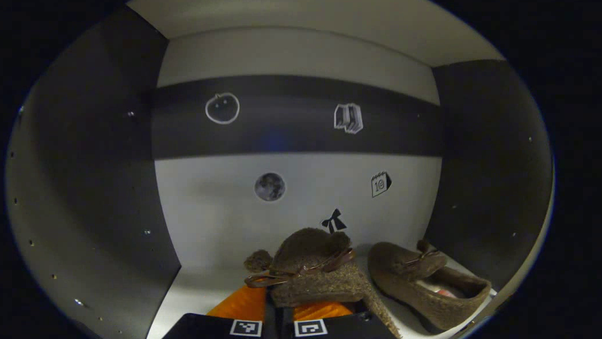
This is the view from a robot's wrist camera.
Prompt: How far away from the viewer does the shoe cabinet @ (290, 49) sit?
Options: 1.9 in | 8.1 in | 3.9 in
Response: 8.1 in

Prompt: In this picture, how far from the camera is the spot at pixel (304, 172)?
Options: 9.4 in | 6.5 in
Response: 9.4 in

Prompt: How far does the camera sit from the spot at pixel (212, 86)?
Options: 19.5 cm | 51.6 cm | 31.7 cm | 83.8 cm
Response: 19.5 cm

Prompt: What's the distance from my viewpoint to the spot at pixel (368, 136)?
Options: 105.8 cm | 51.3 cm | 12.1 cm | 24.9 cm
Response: 24.9 cm

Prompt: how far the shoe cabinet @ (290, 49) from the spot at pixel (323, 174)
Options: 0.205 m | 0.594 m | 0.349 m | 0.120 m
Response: 0.205 m

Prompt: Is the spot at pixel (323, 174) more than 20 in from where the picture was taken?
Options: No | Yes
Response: No

